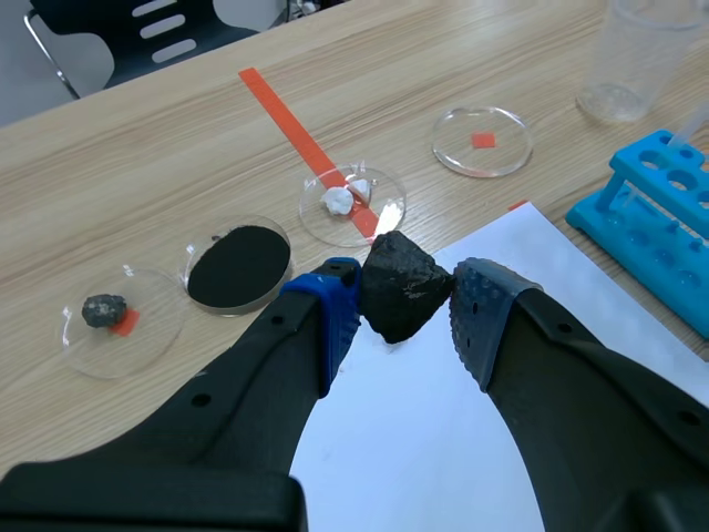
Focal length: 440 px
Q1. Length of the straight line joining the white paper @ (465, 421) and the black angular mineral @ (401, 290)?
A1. 0.18 meters

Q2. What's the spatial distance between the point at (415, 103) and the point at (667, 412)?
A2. 0.42 meters

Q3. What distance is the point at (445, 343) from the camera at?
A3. 0.30 meters

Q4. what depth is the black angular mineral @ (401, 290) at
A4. 0.13 meters

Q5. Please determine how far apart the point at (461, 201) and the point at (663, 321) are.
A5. 0.17 meters

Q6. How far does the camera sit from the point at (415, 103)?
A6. 0.44 meters

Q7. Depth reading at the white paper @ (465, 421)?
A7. 0.27 meters

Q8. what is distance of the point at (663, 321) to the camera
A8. 0.30 meters

